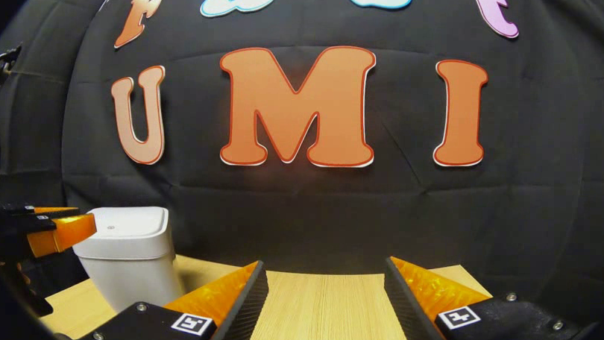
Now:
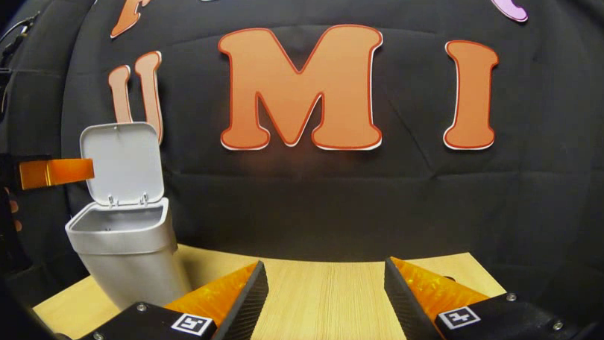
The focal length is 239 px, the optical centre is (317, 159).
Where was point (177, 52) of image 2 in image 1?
[180, 67]
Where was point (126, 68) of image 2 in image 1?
[129, 80]
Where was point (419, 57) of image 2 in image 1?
[411, 77]
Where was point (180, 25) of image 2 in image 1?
[183, 40]
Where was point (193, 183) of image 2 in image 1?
[191, 196]
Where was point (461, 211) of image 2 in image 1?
[452, 224]
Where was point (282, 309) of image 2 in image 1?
[277, 317]
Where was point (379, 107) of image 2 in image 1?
[372, 126]
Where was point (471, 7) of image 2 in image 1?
[463, 25]
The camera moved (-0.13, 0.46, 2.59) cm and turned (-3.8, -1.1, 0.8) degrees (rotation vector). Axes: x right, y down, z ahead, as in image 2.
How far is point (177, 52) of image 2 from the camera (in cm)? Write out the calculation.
Match in image 1: (180, 67)
Lens distortion: too large to triangulate
Depth by eye ≈ 44.2 cm
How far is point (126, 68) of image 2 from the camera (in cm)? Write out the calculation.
Match in image 1: (129, 80)
Lens distortion: too large to triangulate
Depth by eye ≈ 45.2 cm
